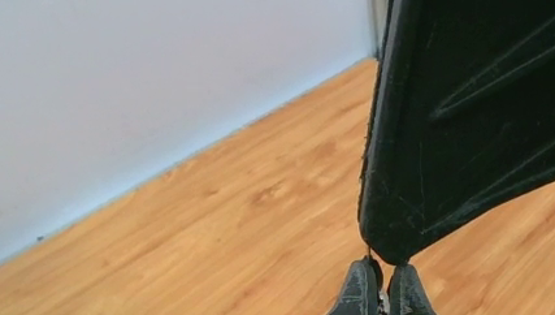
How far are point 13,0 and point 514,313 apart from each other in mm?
590

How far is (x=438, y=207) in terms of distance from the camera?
11.4 cm

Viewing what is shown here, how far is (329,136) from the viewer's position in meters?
0.794

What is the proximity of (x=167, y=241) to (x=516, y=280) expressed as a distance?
0.389 metres

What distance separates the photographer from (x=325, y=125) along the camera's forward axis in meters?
0.818

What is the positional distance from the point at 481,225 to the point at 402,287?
1.677ft

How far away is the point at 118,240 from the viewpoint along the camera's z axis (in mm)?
689

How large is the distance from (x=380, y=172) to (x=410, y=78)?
0.068 ft

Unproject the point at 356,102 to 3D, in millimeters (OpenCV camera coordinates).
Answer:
(123, -84, 862)

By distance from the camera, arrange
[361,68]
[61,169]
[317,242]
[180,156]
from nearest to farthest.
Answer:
[317,242] < [61,169] < [180,156] < [361,68]

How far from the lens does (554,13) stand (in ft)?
0.297

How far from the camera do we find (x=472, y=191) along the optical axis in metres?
0.111

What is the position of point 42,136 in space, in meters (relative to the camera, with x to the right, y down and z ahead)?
(-0.261, -0.022, 0.705)

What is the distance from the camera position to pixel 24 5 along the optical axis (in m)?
0.655

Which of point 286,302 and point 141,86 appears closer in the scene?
point 286,302

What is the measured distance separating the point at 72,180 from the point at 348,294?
682mm

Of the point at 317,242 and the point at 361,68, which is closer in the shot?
the point at 317,242

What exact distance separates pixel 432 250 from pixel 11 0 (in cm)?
50.1

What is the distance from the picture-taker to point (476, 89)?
0.327 ft

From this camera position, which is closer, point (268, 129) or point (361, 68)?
point (268, 129)

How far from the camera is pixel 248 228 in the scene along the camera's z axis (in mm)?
661

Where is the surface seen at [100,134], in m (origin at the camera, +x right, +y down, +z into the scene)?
(-0.211, -0.025, 0.749)

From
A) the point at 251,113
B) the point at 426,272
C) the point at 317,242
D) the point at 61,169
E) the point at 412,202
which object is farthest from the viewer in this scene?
the point at 251,113
